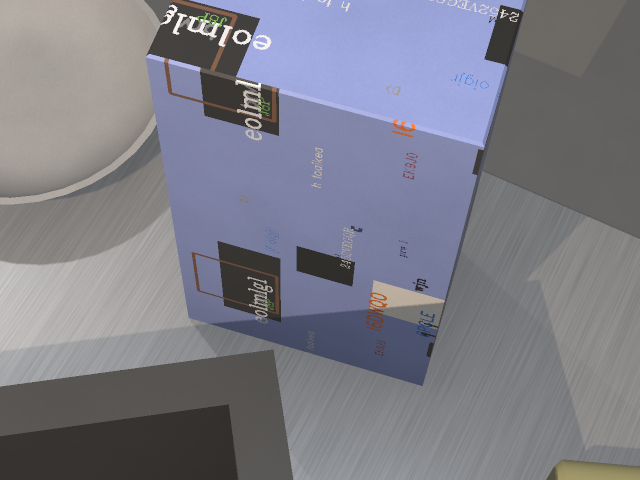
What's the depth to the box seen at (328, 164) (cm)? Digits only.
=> 34.1
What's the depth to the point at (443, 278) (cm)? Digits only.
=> 37.7
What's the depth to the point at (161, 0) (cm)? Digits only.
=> 147.1
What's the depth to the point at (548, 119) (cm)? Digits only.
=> 140.3
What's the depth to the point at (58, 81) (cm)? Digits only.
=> 51.0
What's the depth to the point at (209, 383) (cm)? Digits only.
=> 27.1
